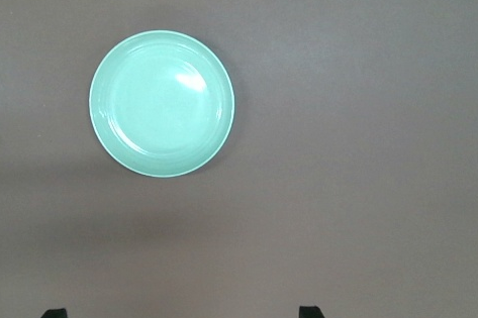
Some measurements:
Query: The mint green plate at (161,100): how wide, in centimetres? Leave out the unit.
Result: 19.7
